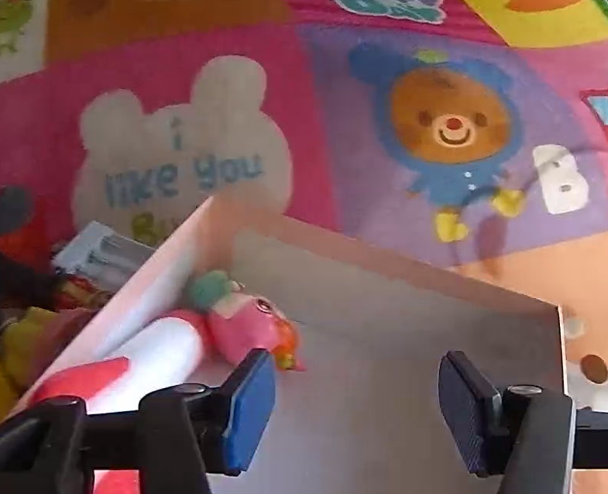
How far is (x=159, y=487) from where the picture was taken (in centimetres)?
6.7

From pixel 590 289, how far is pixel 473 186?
0.110 metres

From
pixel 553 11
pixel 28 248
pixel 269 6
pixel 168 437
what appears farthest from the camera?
pixel 553 11

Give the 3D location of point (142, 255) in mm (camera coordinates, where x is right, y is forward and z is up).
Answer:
(-99, 345, -5)

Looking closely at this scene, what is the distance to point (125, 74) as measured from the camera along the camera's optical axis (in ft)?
1.256

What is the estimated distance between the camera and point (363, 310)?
12.19 inches

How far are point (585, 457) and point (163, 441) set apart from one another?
0.068m

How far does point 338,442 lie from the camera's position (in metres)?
0.269

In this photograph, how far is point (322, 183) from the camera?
0.369 metres

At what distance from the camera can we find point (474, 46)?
0.436 m

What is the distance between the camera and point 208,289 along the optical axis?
28.7 cm

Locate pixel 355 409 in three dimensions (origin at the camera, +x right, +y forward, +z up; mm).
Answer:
(25, 287, -83)

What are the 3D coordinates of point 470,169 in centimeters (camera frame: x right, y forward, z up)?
(11.1, 37.1, 5.1)

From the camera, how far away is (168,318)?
0.267 m

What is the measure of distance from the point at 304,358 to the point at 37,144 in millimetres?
239

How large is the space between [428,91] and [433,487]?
25.9cm

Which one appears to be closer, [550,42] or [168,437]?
[168,437]

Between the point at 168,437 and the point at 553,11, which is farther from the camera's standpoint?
the point at 553,11

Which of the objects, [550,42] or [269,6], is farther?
[550,42]

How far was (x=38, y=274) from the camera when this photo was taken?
297mm

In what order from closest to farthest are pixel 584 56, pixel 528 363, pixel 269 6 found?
pixel 528 363 → pixel 269 6 → pixel 584 56

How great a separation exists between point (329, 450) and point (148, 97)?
0.849 ft

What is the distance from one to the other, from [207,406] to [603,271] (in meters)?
0.347
